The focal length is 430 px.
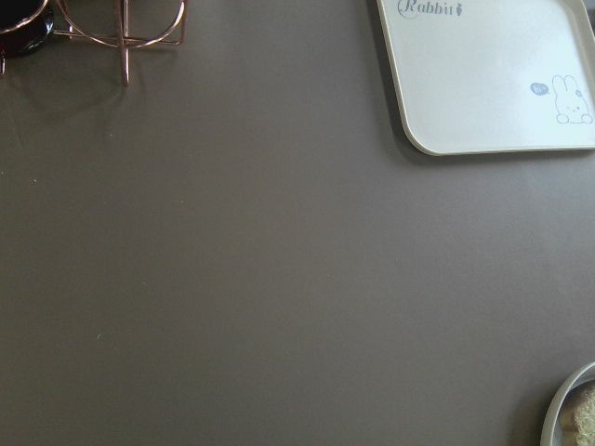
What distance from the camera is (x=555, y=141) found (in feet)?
1.633

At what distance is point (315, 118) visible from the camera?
15.94 inches

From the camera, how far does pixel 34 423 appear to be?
0.943ft

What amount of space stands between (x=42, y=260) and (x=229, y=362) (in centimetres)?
15.5

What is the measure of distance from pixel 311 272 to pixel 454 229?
158mm

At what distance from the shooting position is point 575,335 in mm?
450

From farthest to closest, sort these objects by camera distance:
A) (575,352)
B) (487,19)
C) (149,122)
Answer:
(487,19) > (575,352) > (149,122)

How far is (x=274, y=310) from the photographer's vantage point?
0.355 meters

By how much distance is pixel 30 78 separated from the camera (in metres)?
0.332

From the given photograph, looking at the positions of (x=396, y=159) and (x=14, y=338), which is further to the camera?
(x=396, y=159)

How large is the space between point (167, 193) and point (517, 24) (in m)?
0.463

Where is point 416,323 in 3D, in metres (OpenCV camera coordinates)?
(0.107, 0.089, 0.394)

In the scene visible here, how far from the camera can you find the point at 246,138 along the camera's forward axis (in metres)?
0.379

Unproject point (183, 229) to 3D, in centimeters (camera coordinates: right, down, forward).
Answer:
(-9.1, 0.3, 34.5)

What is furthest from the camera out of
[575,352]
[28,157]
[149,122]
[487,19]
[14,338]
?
[487,19]

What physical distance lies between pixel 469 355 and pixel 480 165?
0.194m

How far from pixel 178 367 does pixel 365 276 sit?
17.4 centimetres

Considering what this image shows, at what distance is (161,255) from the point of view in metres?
0.336

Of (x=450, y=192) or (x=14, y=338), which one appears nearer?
(x=14, y=338)

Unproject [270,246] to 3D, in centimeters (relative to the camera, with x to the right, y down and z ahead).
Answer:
(-2.4, 1.8, 36.5)

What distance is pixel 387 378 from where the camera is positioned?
0.374 metres

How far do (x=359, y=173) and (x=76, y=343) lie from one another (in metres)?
0.272

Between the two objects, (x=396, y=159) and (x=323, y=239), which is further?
(x=396, y=159)
